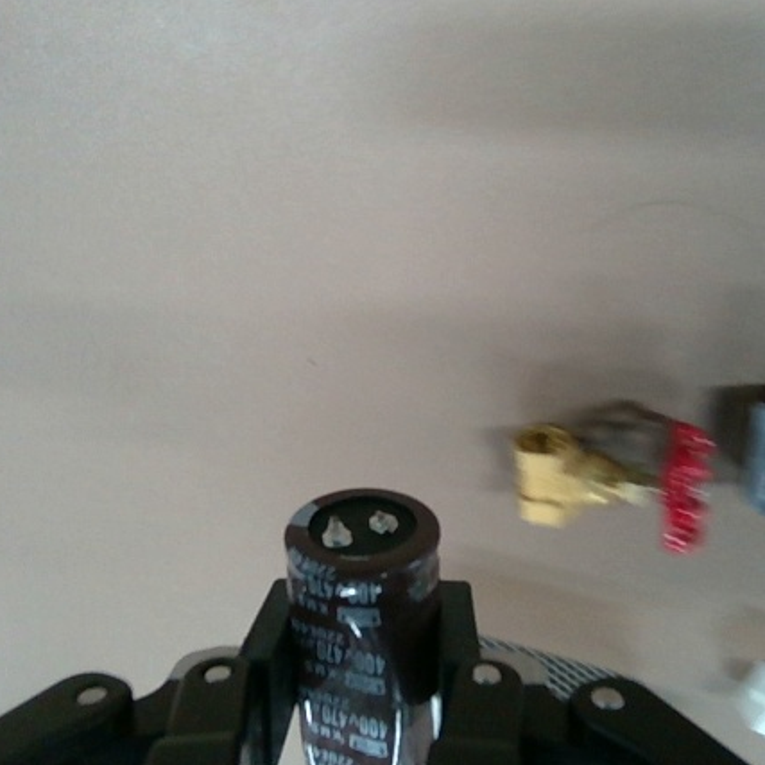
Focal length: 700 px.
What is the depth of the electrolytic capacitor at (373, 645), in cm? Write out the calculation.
Real size: about 2.7 cm
Opposite edges: (298, 645), (434, 645)
Size in the image = 434 - 298 = 136 px
Depth = focal length * real size / size in the image = 700 * 2.7 / 136 = 13.9 cm
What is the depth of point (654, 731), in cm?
10.0
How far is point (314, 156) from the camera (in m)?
0.252
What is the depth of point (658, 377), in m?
0.277
